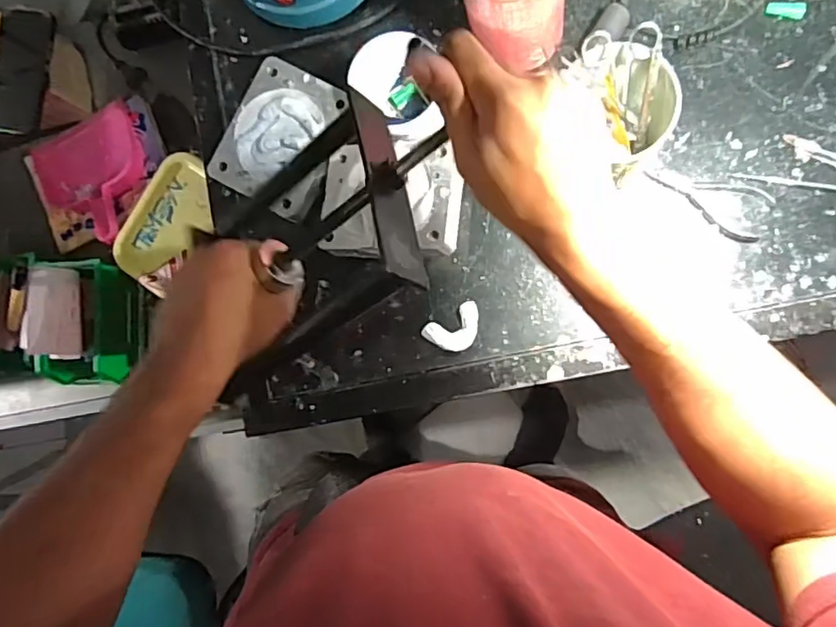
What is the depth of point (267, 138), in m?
0.585
